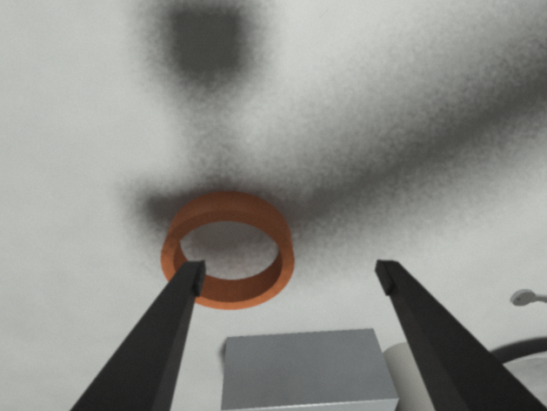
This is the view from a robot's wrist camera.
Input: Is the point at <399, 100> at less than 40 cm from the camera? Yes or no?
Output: Yes
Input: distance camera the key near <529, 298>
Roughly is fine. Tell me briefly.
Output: 29 cm, roughly.
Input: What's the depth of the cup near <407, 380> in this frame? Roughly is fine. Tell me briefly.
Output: 29 cm or so.
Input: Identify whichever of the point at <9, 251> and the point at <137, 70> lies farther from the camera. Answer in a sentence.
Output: The more distant is the point at <9, 251>.
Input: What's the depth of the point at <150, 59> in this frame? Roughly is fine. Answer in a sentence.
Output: Its depth is about 17 cm.
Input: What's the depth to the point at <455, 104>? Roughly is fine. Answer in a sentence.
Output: It's roughly 20 cm from the lens.
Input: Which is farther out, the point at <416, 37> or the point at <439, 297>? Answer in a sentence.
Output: My answer is the point at <439, 297>.
